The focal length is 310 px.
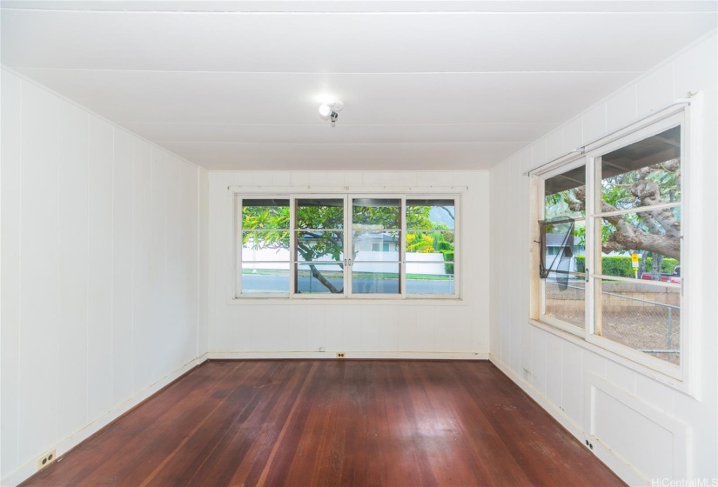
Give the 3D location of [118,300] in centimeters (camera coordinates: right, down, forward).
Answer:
(-202, 48, 265)

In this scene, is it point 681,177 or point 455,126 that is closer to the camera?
point 681,177

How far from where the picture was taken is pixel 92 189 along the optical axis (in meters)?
2.40

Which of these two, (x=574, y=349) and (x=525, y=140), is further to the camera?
(x=525, y=140)

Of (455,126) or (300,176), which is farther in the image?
(300,176)

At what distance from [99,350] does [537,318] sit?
3784mm

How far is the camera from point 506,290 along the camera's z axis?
3.58 m

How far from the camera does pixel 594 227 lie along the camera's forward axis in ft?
7.60

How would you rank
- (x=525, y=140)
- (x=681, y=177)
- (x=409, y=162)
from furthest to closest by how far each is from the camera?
(x=409, y=162)
(x=525, y=140)
(x=681, y=177)

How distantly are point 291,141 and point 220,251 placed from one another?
1.99m

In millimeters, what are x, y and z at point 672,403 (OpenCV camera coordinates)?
(1641, 841, 1649)

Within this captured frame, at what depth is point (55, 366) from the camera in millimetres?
2070

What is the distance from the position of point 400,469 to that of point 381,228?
2748 millimetres

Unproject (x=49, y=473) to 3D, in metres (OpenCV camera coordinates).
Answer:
(-1.95, 1.45, 1.98)

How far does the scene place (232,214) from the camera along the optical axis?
13.7ft

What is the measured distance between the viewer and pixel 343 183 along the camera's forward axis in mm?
4125

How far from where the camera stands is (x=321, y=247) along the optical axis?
423cm

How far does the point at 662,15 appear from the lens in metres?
1.34

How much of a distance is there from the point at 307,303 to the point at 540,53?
3.46 metres

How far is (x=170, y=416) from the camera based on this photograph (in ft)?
8.77

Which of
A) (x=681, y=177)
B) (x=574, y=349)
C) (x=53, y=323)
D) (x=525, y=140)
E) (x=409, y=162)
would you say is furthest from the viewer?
(x=409, y=162)

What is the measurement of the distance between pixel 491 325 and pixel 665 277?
239 centimetres

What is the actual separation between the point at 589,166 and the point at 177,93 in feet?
9.60
